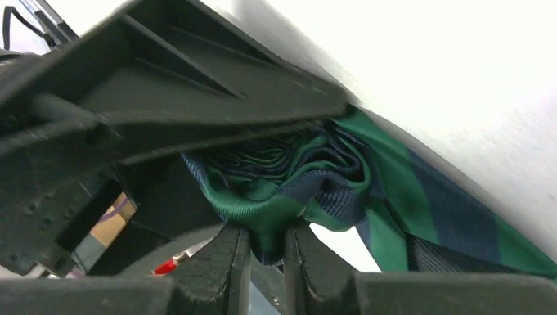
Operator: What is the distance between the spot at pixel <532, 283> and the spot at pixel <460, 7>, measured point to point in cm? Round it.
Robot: approximately 7 centimeters
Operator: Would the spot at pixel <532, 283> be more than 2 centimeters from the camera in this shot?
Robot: yes
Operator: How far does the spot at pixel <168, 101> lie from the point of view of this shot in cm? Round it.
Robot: approximately 12 centimeters
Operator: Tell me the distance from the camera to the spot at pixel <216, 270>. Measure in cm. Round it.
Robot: approximately 8 centimeters
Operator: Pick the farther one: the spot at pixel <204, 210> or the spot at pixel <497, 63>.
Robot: the spot at pixel <204, 210>
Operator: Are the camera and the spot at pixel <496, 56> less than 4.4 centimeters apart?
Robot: no
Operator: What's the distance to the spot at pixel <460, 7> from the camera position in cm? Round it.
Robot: approximately 8 centimeters
